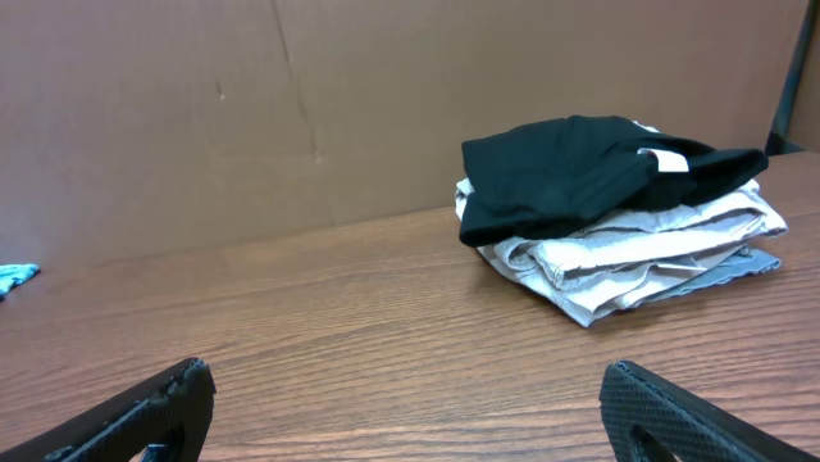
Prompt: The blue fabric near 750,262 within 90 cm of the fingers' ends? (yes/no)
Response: yes

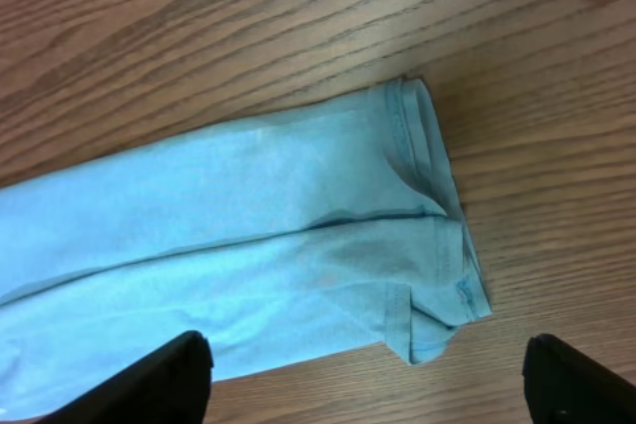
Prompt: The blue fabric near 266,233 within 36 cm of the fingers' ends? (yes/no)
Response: yes

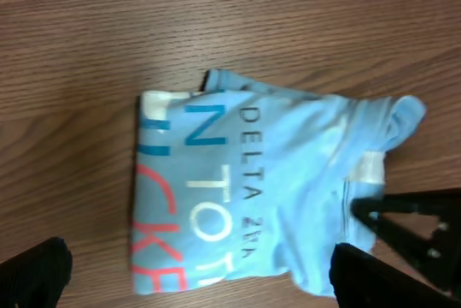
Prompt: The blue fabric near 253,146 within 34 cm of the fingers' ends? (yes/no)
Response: yes

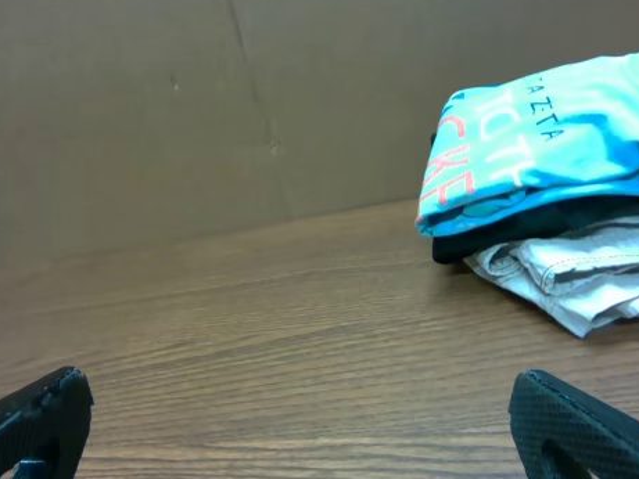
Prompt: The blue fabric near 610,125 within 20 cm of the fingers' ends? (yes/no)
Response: no

